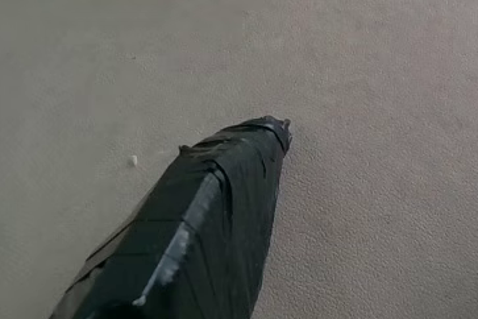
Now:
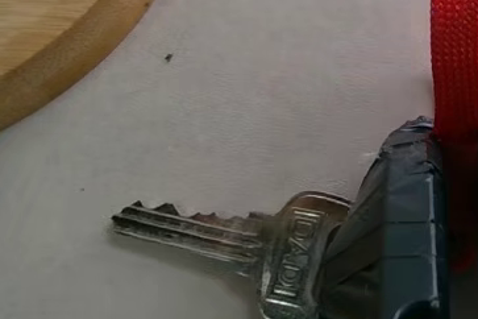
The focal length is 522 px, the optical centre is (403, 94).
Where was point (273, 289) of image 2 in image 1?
moved
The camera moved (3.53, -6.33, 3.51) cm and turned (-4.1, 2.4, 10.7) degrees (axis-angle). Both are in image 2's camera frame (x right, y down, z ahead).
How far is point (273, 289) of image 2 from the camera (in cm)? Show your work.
Same point in image 1: it moved, so can't triangulate
Depth ≈ 9.1 cm
